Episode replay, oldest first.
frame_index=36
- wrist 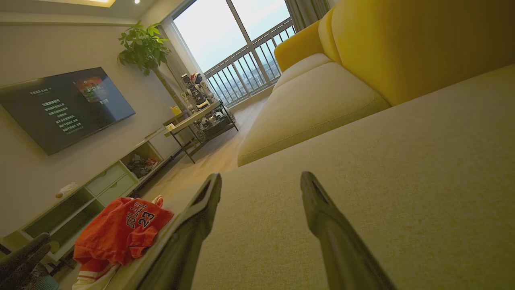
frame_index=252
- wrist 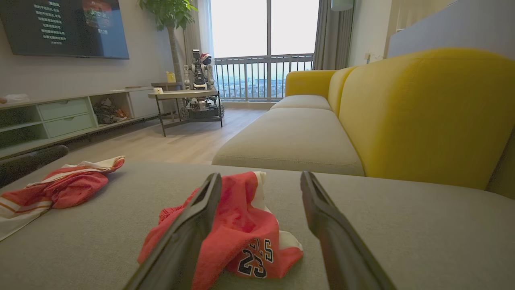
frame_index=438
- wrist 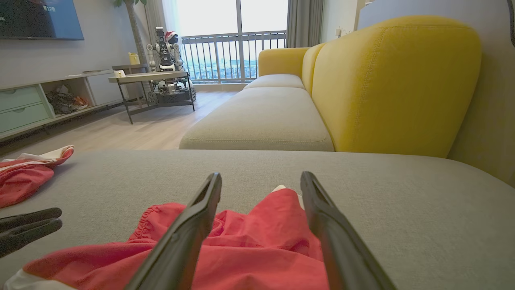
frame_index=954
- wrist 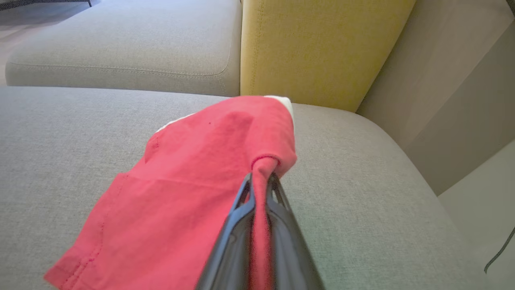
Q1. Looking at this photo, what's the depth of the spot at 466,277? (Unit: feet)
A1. 0.6 feet

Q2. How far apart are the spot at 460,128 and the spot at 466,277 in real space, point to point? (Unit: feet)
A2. 0.8 feet

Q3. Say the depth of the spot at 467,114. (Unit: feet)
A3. 1.0 feet

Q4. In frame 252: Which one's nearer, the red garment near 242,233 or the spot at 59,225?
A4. the red garment near 242,233

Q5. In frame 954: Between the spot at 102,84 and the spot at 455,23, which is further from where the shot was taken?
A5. the spot at 102,84

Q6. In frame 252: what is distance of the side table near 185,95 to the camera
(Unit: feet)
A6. 7.0 feet

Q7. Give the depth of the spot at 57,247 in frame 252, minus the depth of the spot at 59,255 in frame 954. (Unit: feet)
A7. 0.5 feet

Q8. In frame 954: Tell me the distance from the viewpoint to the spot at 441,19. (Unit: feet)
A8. 1.1 feet

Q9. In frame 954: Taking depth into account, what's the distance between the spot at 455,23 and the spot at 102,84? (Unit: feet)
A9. 2.3 feet

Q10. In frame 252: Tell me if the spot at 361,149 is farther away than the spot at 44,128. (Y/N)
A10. N

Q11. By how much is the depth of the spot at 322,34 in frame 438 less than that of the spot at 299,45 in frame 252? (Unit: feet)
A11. 2.1 feet

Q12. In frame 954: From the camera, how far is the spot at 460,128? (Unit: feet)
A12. 1.1 feet

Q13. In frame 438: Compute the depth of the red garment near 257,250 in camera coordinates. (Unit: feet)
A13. 0.6 feet

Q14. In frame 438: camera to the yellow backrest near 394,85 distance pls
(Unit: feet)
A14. 1.7 feet

